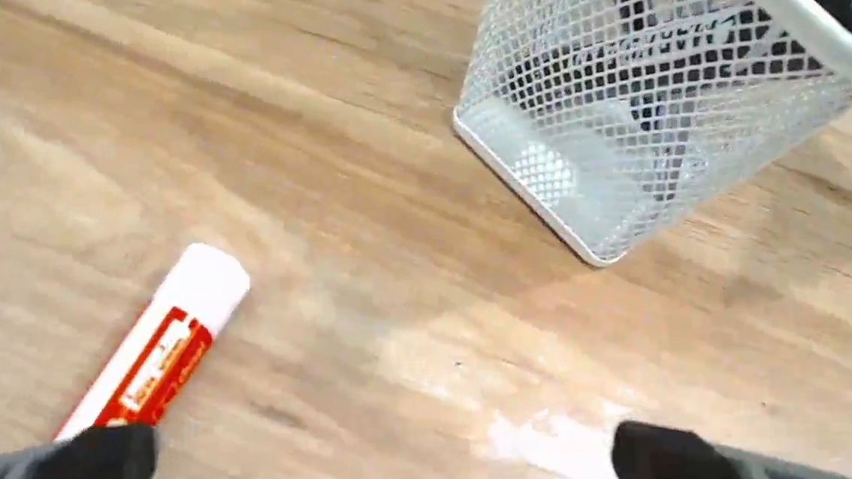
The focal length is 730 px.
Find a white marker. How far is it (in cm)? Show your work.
Position in the image: (164, 356)
Opposite edges: (126, 335), (188, 378)
Span in the image = sqrt((188 - 126)^2 + (378 - 335)^2) = 75 px
Actual span ≈ 1.7 cm
Depth = focal length * actual span / span in the image = 730 * 1.7 / 75 = 16.5 cm
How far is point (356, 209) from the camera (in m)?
0.210
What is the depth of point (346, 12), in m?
0.248
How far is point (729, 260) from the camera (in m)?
0.238
